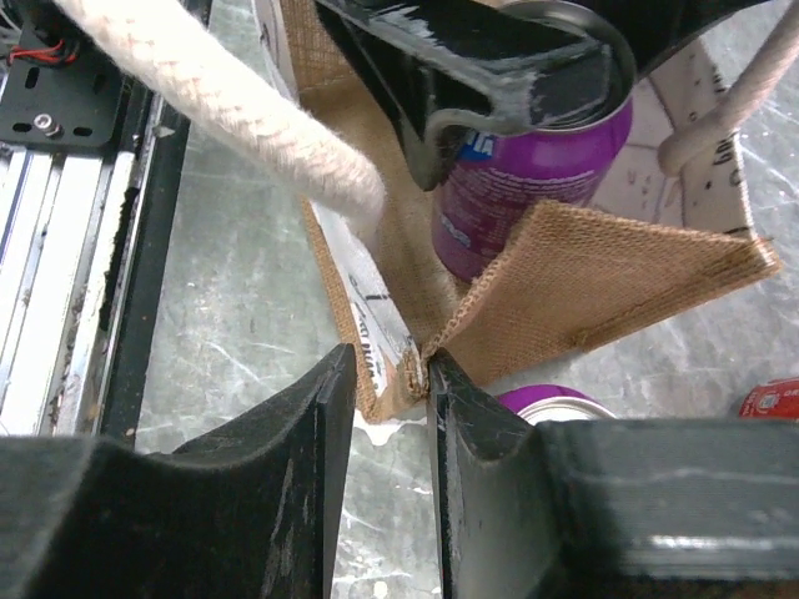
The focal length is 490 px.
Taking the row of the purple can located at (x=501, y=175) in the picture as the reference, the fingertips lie below it.
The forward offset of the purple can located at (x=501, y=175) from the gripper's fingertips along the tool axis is 4.6 cm.
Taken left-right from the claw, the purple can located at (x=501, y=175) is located 3.2 cm to the right.
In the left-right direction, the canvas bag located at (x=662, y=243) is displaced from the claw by 8.0 cm to the right.
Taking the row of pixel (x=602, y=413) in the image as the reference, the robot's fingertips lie above it.
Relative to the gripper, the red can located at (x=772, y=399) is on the right.
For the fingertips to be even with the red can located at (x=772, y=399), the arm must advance 3.9 cm.
